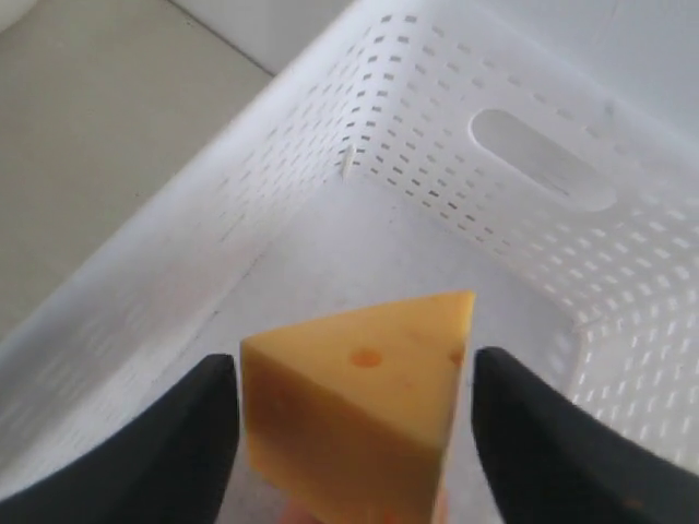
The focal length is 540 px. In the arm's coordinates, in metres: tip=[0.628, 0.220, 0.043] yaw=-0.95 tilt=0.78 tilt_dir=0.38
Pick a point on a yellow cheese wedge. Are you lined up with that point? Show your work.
Yellow cheese wedge: pixel (360, 405)
Spot straight below the gripper: (354, 391)
Gap right in the picture ≈ -0.005 m
Gap up in the picture ≈ -0.005 m
Picture right, in the arm's axes = (cos(yaw), sin(yaw)) = (cos(-0.95), sin(-0.95)) = (0.582, -0.813)
Picture up, in the arm's axes = (-sin(yaw), cos(yaw)) = (0.813, 0.582)
Move = gap right · picture right + gap up · picture up = -0.005 · (0.582, -0.813) + (-0.005) · (0.813, 0.582) = (-0.007, 0.001) m
Goal = tip + move = (0.628, 0.220) + (-0.007, 0.001) = (0.621, 0.221) m
Length of the move = √((-0.007)² + 0.001²) = 0.007 m
Lined up (within 0.02 m)? 0.007 < 0.02, so yes
